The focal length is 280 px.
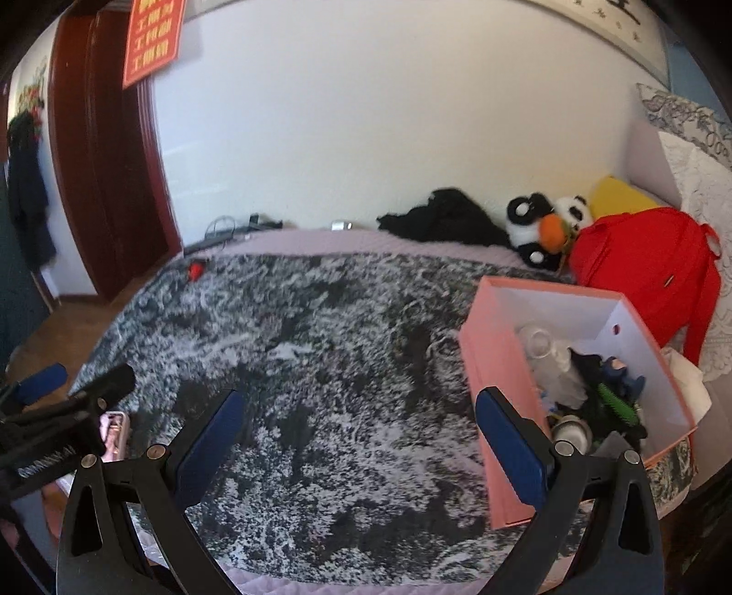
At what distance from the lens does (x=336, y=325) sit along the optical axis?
0.483 metres

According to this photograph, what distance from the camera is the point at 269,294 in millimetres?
549

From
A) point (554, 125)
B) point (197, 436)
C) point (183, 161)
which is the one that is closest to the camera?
point (197, 436)

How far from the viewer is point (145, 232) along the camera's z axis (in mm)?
938

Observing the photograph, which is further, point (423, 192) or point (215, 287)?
point (423, 192)

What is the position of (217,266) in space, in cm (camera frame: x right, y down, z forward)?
(-35.9, -10.8, 64.3)

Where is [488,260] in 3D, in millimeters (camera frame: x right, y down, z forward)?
(333, -126, 668)

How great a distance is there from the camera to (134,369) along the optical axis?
38.5 cm

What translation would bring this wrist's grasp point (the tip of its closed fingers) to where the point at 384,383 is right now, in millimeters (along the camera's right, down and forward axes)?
(34, 69, 261)

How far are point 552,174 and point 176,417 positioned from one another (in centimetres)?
111.9

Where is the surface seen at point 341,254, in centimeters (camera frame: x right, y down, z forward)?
(-4.4, -13.2, 67.1)

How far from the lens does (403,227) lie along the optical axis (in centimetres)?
75.6

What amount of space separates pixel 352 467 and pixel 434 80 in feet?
2.912

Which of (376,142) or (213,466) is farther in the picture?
(376,142)

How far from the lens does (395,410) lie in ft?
1.165

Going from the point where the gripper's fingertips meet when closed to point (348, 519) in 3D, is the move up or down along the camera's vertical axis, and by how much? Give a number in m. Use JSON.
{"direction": "down", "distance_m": 0.193}

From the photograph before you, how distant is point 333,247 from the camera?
2.289 feet

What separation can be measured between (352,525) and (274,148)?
910 mm

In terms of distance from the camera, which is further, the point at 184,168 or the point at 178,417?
the point at 184,168

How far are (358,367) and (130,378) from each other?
32.7 cm

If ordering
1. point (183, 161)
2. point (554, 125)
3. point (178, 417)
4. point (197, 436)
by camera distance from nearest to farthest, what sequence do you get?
point (197, 436) < point (178, 417) < point (554, 125) < point (183, 161)

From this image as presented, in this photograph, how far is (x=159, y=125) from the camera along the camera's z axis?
0.653 metres

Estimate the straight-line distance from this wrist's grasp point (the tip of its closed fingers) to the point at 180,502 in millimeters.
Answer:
94

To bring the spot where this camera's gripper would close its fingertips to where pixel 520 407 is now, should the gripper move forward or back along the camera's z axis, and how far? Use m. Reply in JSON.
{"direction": "forward", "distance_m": 0.110}

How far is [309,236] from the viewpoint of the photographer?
75.5 centimetres

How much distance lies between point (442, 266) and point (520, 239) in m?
0.278

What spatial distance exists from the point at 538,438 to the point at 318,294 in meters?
0.505
